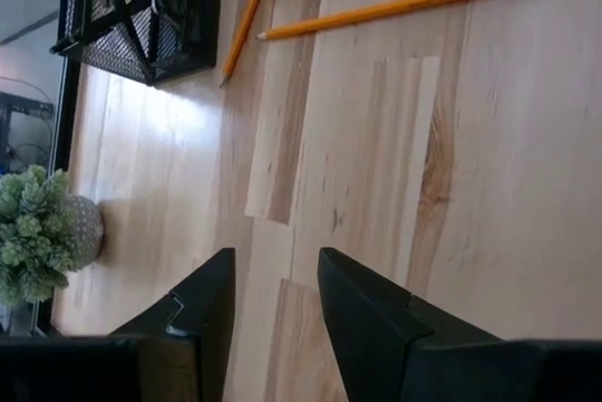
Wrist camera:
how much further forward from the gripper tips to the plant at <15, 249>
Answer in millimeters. 215 millimeters
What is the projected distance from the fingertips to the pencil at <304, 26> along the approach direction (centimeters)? 19.0 centimeters
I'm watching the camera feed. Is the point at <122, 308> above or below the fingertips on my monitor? below
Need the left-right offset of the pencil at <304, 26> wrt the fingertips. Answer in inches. 1.1 inches right
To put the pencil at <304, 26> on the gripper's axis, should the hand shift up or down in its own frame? up
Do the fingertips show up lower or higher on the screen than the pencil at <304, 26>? lower
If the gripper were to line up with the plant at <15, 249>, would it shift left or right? left
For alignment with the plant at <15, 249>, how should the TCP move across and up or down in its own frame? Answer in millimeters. 240 millimeters left, then 105 millimeters down
